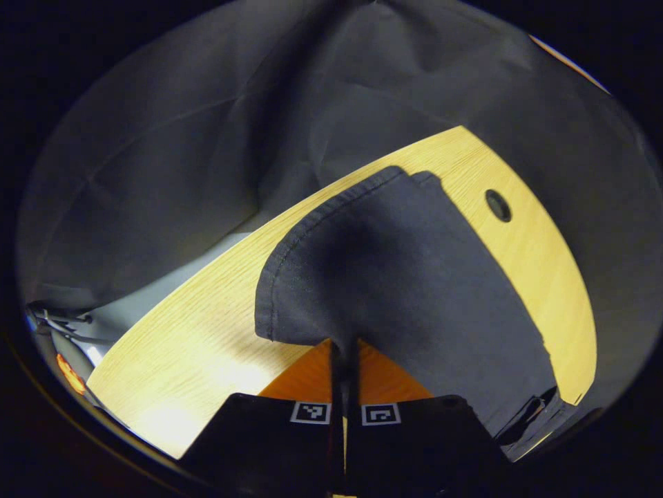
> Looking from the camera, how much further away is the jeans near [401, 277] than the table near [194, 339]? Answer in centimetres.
The additional distance from the camera to the jeans near [401, 277], beyond the table near [194, 339], is 4.5 cm.
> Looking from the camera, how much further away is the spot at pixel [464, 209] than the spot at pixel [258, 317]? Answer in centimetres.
The additional distance from the camera to the spot at pixel [464, 209], beyond the spot at pixel [258, 317], is 7.0 cm.
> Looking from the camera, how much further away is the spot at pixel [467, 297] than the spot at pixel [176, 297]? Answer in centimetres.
The additional distance from the camera to the spot at pixel [467, 297], beyond the spot at pixel [176, 297], is 4.3 cm.
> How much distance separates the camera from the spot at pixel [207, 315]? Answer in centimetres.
The estimated depth of the spot at pixel [207, 315] from the camera is 11.4 cm.
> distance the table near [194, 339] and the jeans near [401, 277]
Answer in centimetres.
Straight-line distance, the table near [194, 339] to the jeans near [401, 277]: 14.8 cm.
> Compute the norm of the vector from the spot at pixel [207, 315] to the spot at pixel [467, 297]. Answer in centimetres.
The direct distance between the spot at pixel [207, 315] and the spot at pixel [467, 297] works out to 19.4 cm.
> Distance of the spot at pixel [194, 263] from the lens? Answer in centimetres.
In this image, the depth of the spot at pixel [194, 263] is roughly 81.7 cm.
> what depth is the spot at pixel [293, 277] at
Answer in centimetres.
The estimated depth of the spot at pixel [293, 277] from the camera is 12.9 cm.
